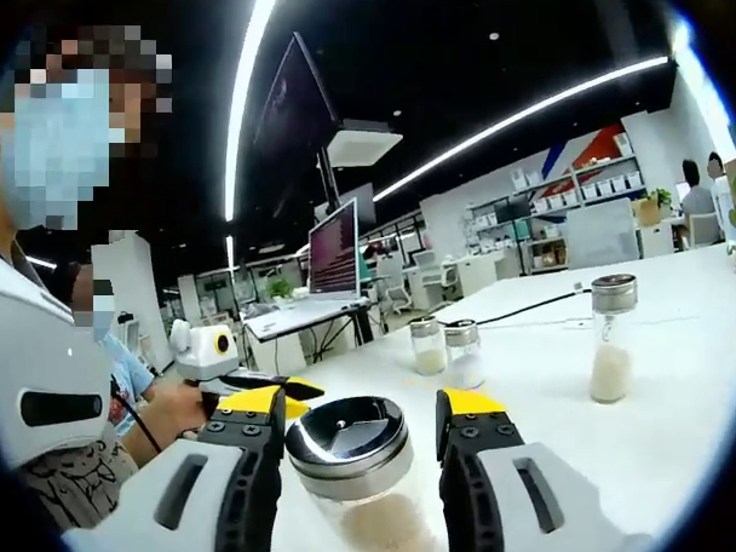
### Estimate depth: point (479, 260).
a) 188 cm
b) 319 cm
b

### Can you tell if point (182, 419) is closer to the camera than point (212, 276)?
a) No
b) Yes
b

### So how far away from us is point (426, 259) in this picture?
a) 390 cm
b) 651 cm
a

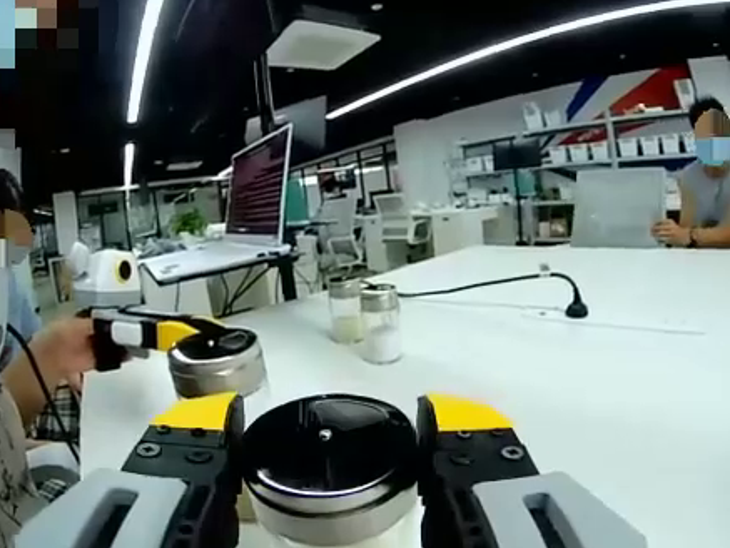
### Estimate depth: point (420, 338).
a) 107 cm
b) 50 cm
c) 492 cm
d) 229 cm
b

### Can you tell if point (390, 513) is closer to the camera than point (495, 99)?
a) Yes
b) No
a

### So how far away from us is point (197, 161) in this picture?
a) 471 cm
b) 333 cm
a

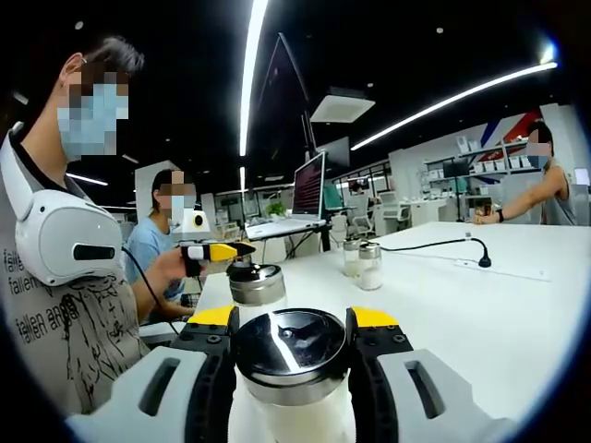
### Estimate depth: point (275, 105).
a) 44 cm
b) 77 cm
b

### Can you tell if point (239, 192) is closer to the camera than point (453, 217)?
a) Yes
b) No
b

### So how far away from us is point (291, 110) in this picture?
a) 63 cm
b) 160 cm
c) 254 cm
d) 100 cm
a

